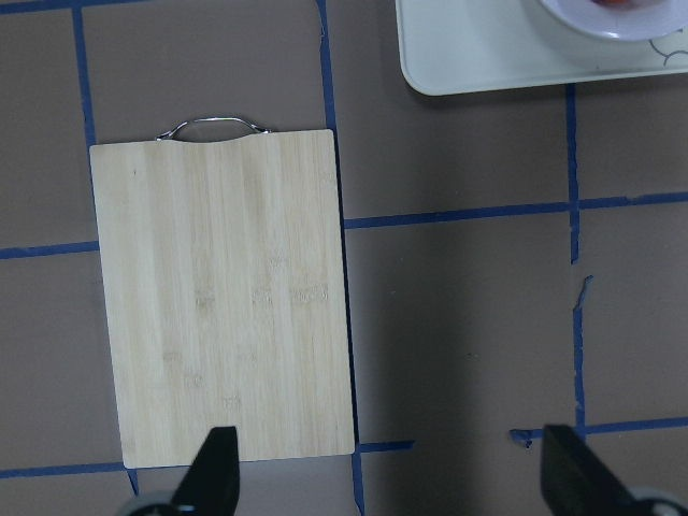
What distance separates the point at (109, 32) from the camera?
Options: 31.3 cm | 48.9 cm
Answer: 48.9 cm
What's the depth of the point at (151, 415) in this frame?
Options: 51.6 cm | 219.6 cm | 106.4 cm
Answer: 51.6 cm
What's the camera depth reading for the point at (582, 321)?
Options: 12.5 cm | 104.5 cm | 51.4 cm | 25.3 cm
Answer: 51.4 cm
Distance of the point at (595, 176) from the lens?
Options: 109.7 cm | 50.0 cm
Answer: 50.0 cm
